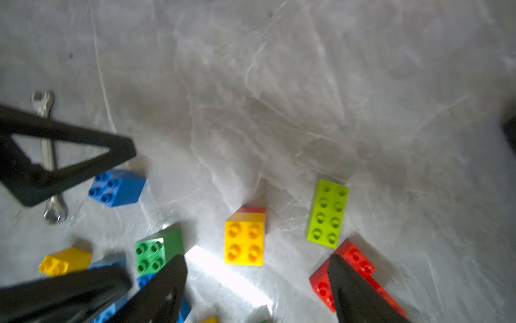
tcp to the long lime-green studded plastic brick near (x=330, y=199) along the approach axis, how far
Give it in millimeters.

99 millimeters

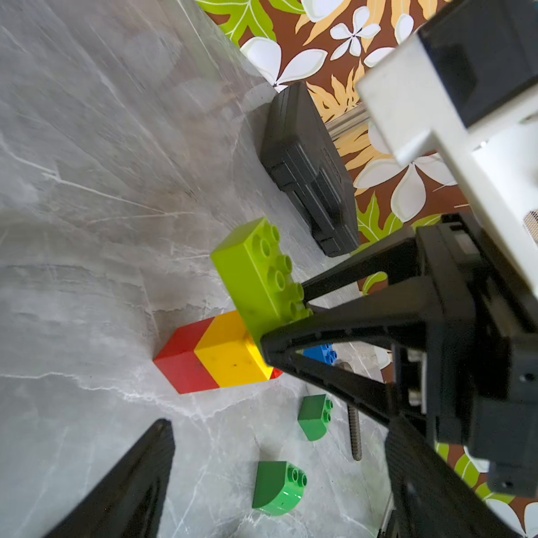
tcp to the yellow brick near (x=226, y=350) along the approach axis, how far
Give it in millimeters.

73 millimeters

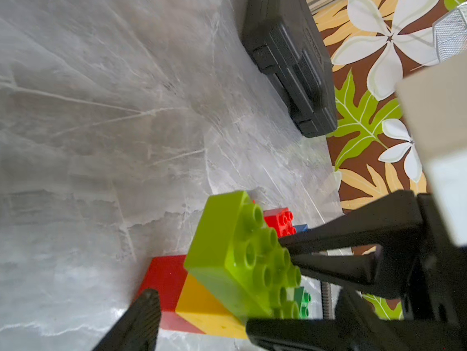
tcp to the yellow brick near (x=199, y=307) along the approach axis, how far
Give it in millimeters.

27 millimeters

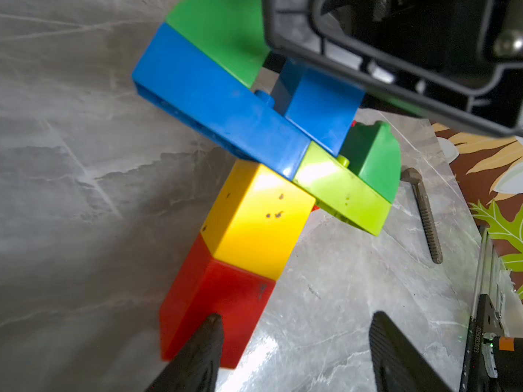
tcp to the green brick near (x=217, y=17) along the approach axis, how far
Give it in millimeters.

34 millimeters

